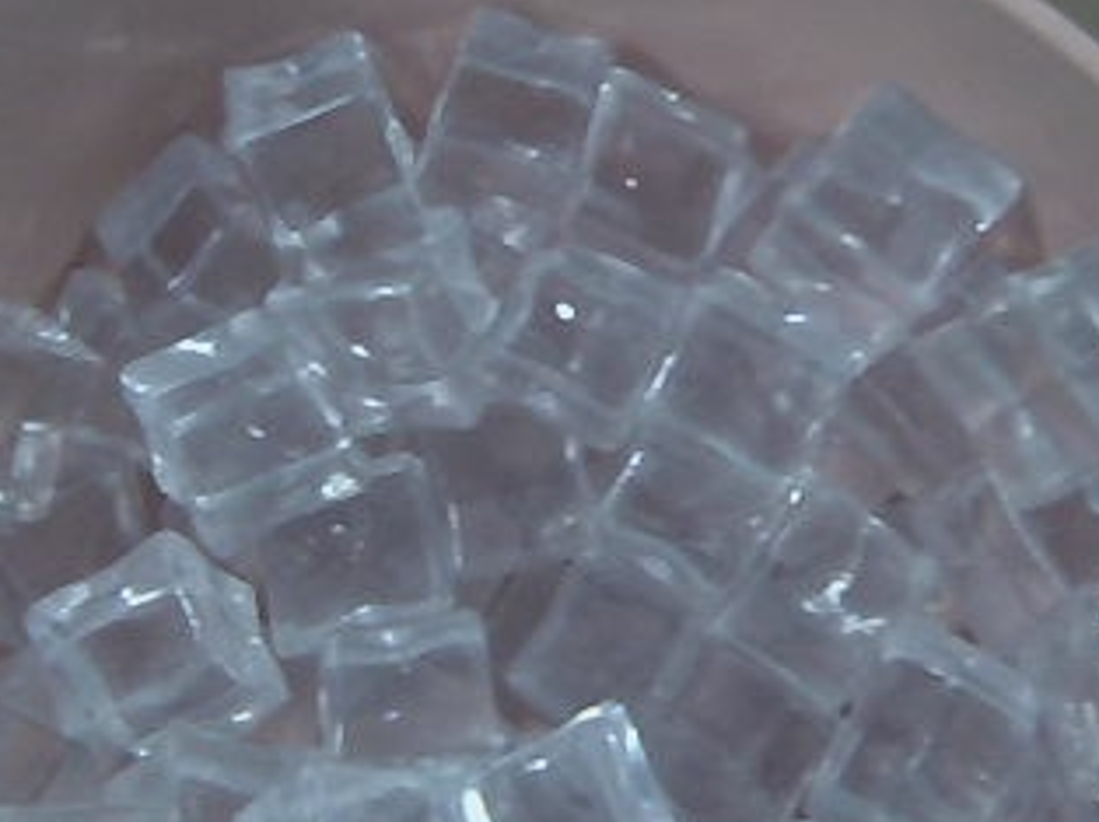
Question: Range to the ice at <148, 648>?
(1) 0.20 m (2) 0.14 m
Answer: (1)

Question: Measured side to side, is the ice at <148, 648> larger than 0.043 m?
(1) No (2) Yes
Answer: (1)

